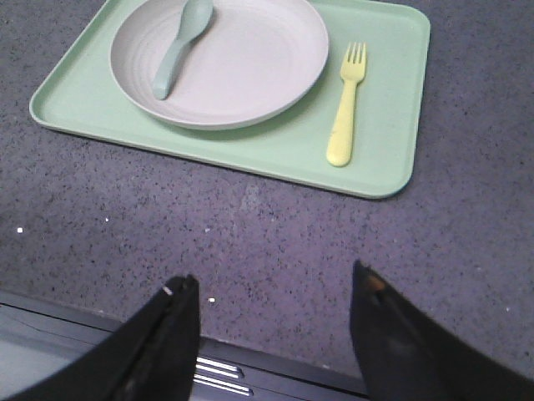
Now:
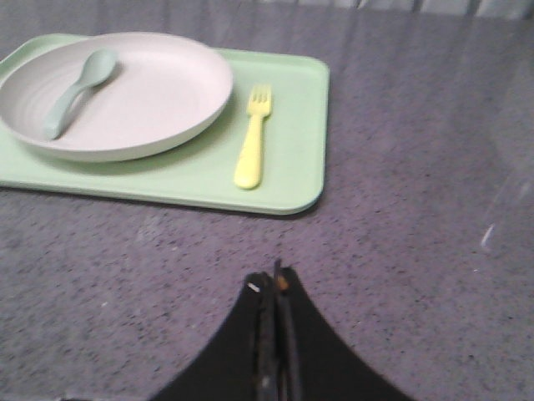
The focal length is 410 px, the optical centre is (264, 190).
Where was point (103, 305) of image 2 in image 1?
[218, 264]
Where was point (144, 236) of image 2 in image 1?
[247, 205]
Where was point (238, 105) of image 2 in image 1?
[331, 64]
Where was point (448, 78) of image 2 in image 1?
out of view
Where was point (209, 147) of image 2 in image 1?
[303, 114]
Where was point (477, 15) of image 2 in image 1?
out of view
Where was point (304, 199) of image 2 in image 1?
[391, 183]
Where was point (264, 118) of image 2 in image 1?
[357, 83]
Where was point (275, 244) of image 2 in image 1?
[361, 225]
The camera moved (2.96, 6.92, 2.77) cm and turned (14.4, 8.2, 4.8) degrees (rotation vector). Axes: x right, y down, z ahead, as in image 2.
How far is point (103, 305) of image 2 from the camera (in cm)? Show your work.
In image 1: (218, 264)
Lens distortion: small
Without the rotation = (218, 264) rotated by (-14.4, -8.2, -4.8) degrees = (162, 389)
Shift in y = 389 - 305 = 84 px
Pixels from centre = 389 - 190 = 199 px
Depth = (focal length * move down - pixels from centre * move ahead) / shift = (410 * 6.92 - 199 * 2.77) / 84 = (2837.2 - 551.23) / 84 = 2285.97 / 84 = 27.2 cm
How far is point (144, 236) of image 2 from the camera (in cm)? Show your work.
In image 1: (247, 205)
Lens distortion: small
Without the rotation = (247, 205) rotated by (-14.4, -8.2, -4.8) degrees = (191, 317)
Shift in y = 317 - 236 = 81 px
Pixels from centre = 317 - 190 = 127 px
Depth = (focal length * move down - pixels from centre * move ahead) / shift = (410 * 6.92 - 127 * 2.77) / 81 = (2837.2 - 351.79) / 81 = 2485.41 / 81 = 30.7 cm
